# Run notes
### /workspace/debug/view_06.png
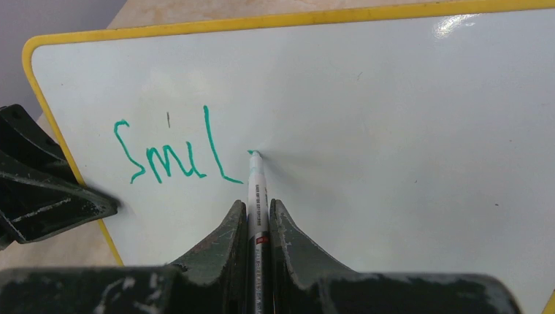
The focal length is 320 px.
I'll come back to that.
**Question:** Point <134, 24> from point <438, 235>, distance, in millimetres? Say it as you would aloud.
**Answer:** six hundred eight millimetres

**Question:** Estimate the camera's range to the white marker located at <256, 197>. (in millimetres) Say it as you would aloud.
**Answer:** one hundred forty millimetres

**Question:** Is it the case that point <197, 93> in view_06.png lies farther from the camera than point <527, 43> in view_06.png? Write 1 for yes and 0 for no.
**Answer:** 1

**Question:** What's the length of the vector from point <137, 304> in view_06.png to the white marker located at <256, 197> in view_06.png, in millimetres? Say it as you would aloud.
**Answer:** one hundred ten millimetres

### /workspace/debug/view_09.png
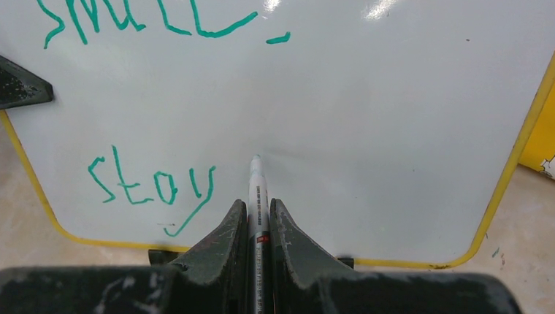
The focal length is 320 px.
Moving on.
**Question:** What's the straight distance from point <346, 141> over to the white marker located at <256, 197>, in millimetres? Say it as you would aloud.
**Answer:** eighty-three millimetres

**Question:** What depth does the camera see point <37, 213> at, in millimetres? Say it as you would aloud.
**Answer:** three hundred nineteen millimetres

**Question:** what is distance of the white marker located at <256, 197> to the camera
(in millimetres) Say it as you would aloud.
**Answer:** one hundred forty-nine millimetres

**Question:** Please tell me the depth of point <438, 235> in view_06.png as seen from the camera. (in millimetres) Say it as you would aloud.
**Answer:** two hundred four millimetres

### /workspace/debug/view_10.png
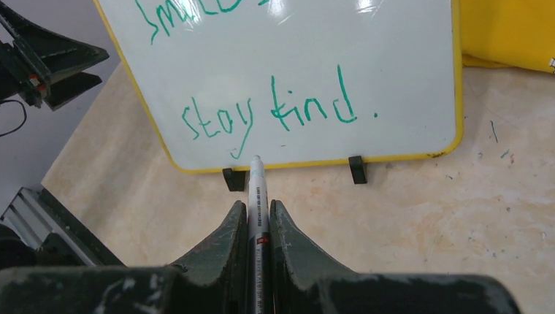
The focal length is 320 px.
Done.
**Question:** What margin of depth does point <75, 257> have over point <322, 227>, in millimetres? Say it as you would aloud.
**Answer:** one hundred fifty-four millimetres

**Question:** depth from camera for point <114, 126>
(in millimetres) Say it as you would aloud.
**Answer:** six hundred fifteen millimetres

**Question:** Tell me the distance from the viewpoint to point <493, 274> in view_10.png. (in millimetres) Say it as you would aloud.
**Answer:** two hundred sixty-six millimetres

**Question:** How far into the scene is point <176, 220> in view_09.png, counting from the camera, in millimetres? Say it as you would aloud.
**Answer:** two hundred fifty-three millimetres

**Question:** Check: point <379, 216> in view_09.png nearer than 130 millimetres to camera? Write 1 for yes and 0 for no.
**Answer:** 0

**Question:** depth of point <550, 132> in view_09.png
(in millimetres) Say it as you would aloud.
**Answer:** two hundred eighty-four millimetres

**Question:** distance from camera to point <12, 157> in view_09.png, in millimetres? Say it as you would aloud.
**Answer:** three hundred forty-nine millimetres

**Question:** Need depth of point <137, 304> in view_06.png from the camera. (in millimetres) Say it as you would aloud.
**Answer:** thirty millimetres

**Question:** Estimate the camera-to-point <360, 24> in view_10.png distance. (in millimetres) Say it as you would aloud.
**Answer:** two hundred sixty-six millimetres

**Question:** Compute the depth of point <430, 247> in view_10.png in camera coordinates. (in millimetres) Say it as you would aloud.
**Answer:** two hundred ninety-four millimetres

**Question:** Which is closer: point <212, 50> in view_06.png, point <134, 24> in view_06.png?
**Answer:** point <212, 50> in view_06.png

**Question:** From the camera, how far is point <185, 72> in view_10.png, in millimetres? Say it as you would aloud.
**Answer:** three hundred fifty-three millimetres

